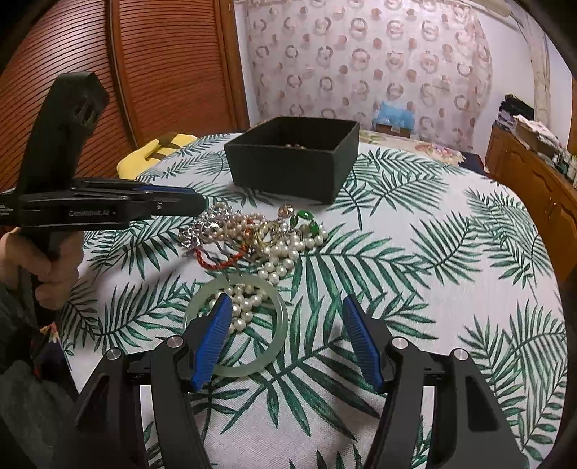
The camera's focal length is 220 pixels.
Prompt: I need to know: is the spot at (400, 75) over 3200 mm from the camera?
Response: No.

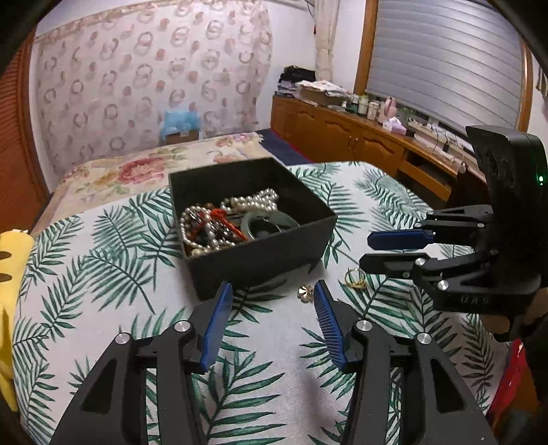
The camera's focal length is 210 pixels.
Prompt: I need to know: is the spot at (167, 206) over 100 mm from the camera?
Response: Yes.

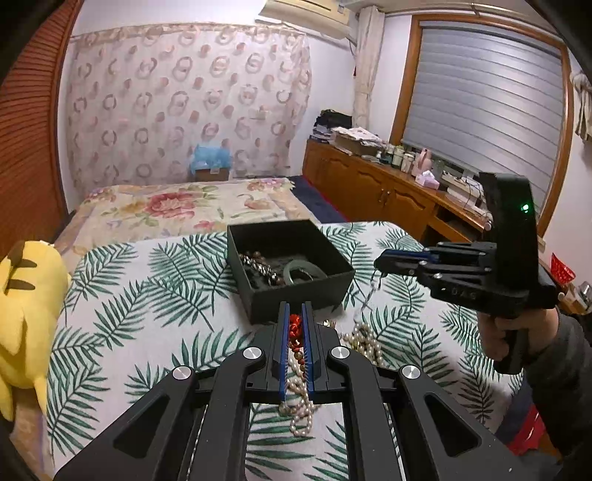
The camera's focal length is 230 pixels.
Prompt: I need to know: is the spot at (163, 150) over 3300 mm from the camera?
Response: No.

